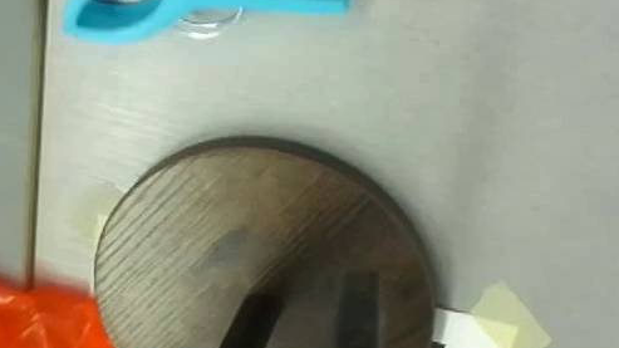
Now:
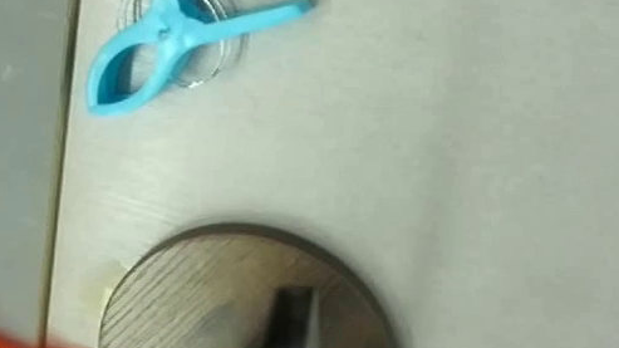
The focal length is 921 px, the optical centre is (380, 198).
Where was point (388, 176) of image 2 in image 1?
[426, 77]
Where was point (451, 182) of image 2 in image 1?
[500, 83]
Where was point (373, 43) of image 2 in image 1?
out of view
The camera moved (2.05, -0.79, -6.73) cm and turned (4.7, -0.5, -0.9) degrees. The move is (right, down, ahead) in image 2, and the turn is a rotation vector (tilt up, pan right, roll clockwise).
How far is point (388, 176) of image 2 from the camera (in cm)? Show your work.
Match in image 1: (426, 77)
Lens distortion: small
With the camera's turn undone = (426, 77) rotated by (-4.7, 0.5, 0.9) degrees = (435, 154)
Disparity in x = 435 - 388 = 47 px
Pixels from centre = 435 - 380 = 55 px
Depth = (focal length × move right - pixels from centre × move ahead) / disparity = (921 × 2.05 - 55 × (-6.73)) / 47 = (1888.05 - (-370.15)) / 47 = 2258.2 / 47 = 48.0 cm
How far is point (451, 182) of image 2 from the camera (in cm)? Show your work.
Match in image 1: (500, 83)
Lens distortion: small
With the camera's turn undone = (500, 83) rotated by (-4.7, 0.5, 0.9) degrees = (509, 161)
Disparity in x = 509 - 451 = 58 px
Pixels from centre = 509 - 380 = 129 px
Depth = (focal length × move right - pixels from centre × move ahead) / disparity = (921 × 2.05 - 129 × (-6.73)) / 58 = (1888.05 - (-868.17)) / 58 = 2756.22 / 58 = 47.5 cm
